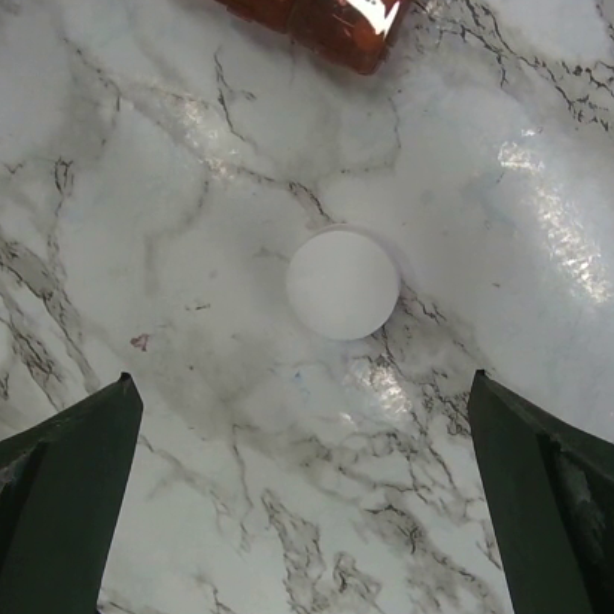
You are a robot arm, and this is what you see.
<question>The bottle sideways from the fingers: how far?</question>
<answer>Right by 1 centimetre.</answer>
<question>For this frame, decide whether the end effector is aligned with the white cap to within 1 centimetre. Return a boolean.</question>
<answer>False</answer>
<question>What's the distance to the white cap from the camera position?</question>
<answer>20 centimetres.</answer>
